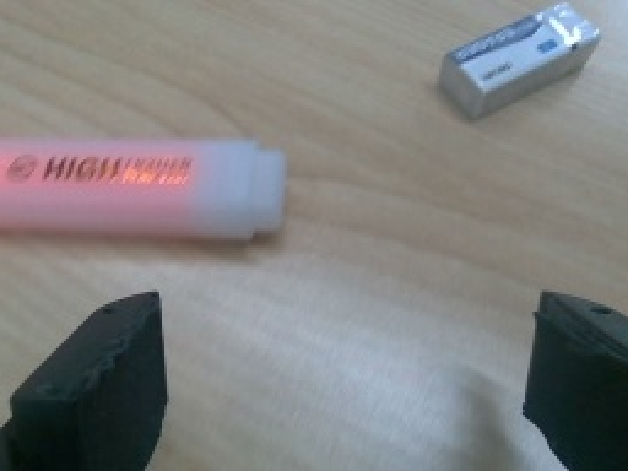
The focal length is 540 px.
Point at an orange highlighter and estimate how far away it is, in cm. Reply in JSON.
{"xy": [47, 185], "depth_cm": 12.9}
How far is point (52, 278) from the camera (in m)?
0.134
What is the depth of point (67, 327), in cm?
12.8
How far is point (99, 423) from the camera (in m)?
0.067
